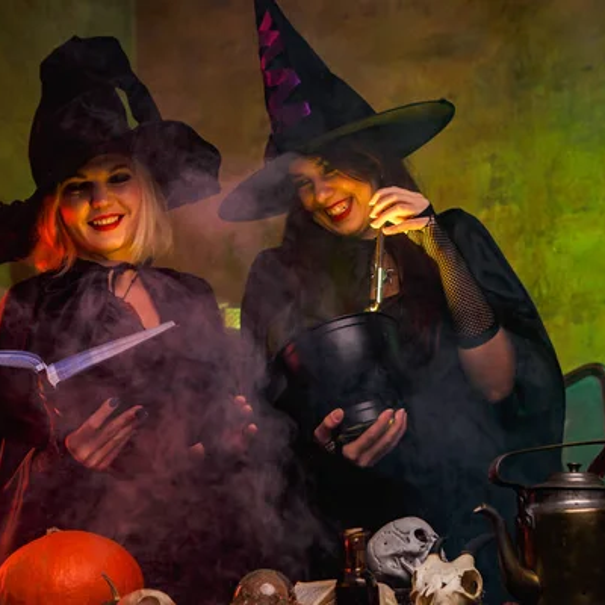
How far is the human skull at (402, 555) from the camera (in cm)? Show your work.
Edge pixels: (418, 517), (378, 579)
Real size ~ 14.3 cm
Size in the image = sqrt((418 - 378)**2 + (579 - 517)**2) = 74 px
Focal length ~ 1190 px
Distance = focal length * real size / size in the image = 1190 * 14.3 / 74 = 230.0 cm
